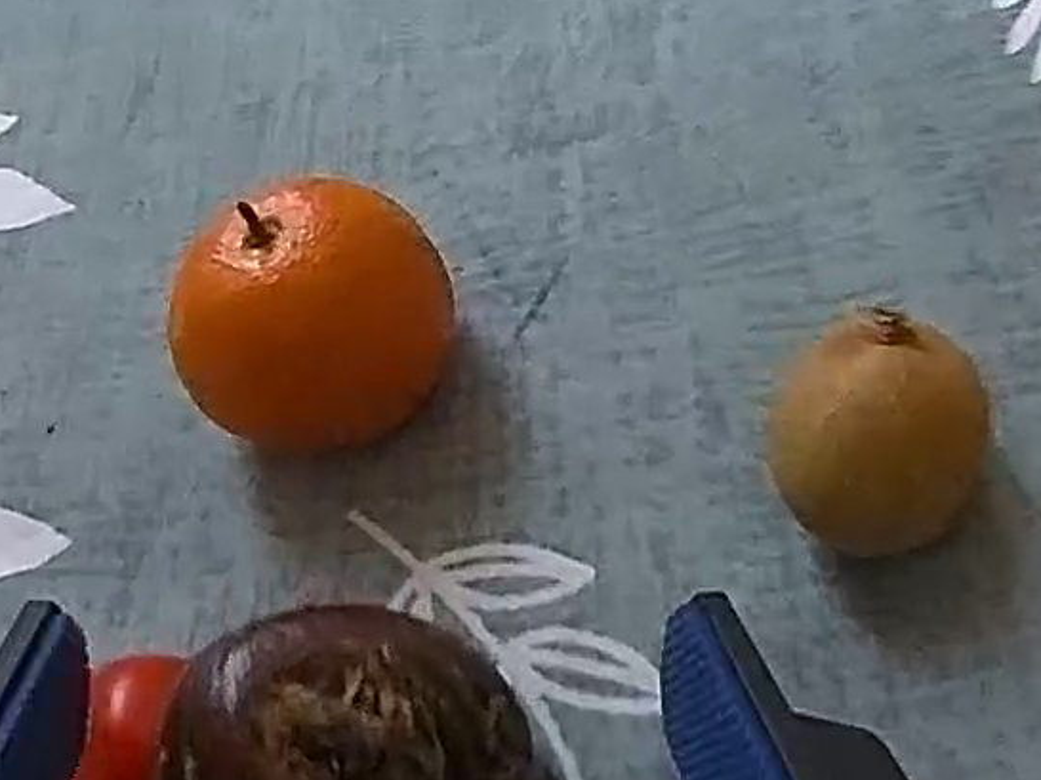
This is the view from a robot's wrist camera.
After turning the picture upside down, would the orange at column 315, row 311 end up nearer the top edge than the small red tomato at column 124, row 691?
No
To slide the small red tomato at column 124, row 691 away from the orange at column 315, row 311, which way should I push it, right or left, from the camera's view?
Left
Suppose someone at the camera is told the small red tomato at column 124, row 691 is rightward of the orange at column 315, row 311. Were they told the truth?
No
